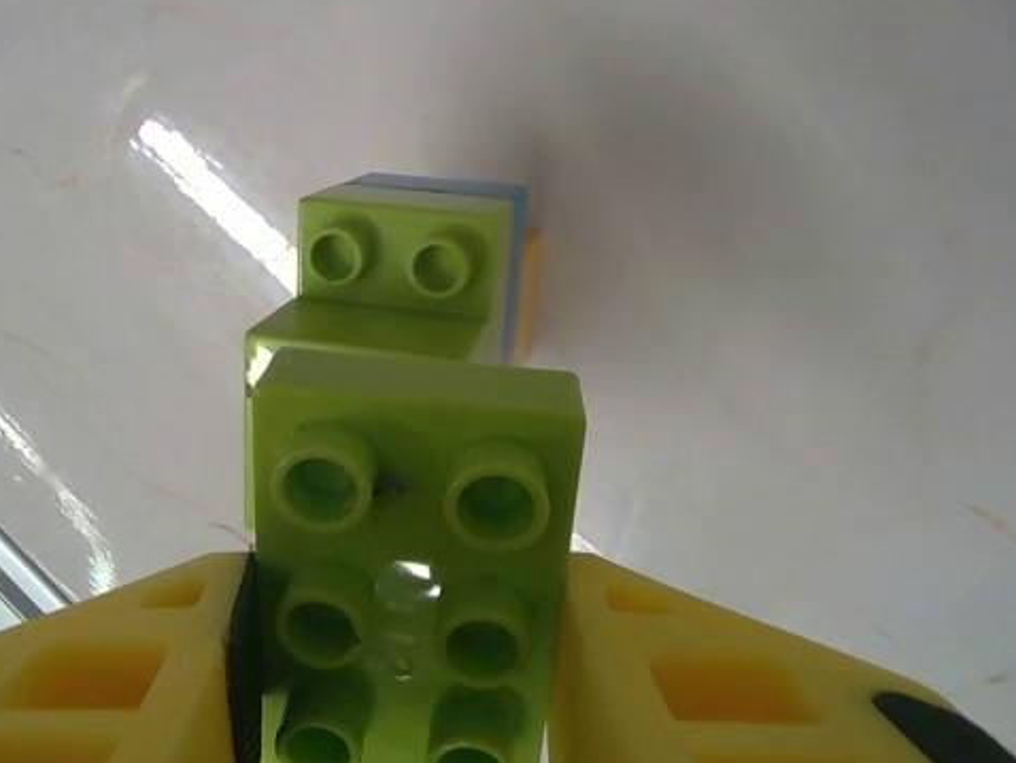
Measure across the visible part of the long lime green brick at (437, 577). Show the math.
Actual size ≈ 3.1 cm
Edges: (260, 577), (564, 577)
Apparent size = 564 - 260 = 304 px
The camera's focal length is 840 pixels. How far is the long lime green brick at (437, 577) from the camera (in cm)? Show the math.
Distance = focal length × actual size / apparent size = 840 × 3.1 / 304 = 8.6 cm
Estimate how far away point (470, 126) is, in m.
0.20
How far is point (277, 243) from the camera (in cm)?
21.7
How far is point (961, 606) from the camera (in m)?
0.19
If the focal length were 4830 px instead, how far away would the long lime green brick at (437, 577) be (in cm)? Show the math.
Distance = focal length × actual size / apparent size = 4830 × 3.1 / 304 = 49.3 cm
